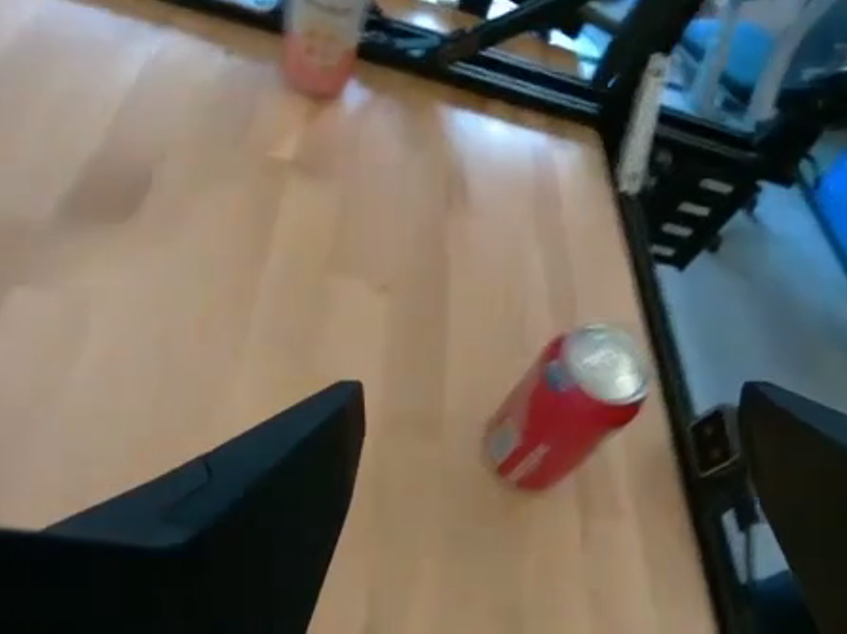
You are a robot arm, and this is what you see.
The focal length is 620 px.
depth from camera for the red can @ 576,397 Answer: 13.2 in
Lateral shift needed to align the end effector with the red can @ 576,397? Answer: Right by 1.4 in
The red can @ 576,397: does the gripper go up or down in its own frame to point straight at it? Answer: Down
